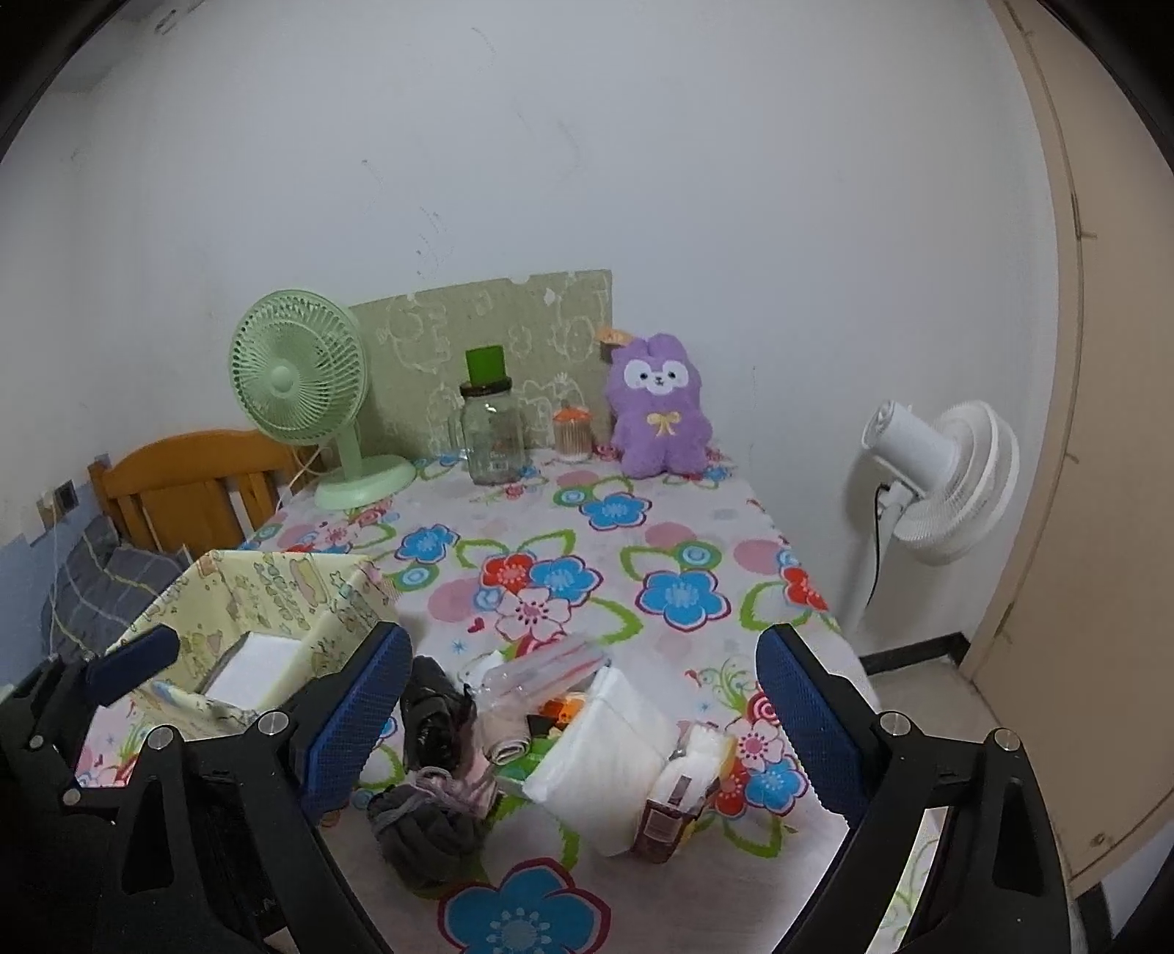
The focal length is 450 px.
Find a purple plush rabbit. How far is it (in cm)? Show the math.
Location: (654, 382)
Edges: (614, 411), (699, 401)
Apparent span = sqrt((699 - 614)**2 + (411 - 401)**2) = 86 px
True span ~ 12.1 cm
Depth = focal length * true span / apparent span = 450 * 12.1 / 86 = 63.3 cm
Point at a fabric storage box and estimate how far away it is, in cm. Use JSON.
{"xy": [279, 584], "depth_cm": 30.3}
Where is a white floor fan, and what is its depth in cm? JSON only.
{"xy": [955, 468], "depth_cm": 52.3}
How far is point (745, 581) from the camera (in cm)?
38.9
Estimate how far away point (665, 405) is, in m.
0.594
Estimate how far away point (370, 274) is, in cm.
61.9
